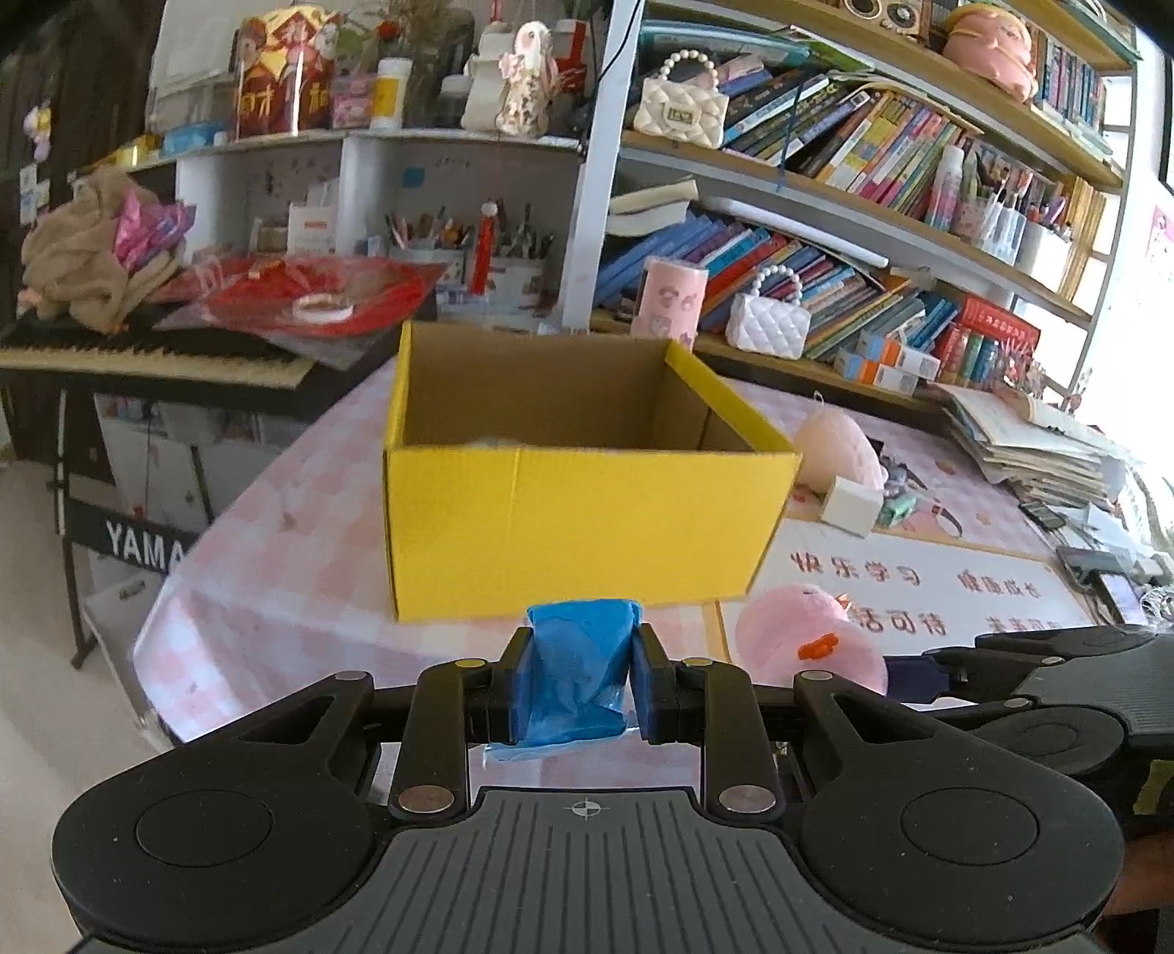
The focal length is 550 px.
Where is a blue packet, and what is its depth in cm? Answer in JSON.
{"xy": [580, 665], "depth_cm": 12.5}
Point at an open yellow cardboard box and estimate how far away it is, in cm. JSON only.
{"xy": [573, 529], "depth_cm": 30.5}
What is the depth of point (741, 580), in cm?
37.4
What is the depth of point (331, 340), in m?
0.563
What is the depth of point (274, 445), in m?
1.010
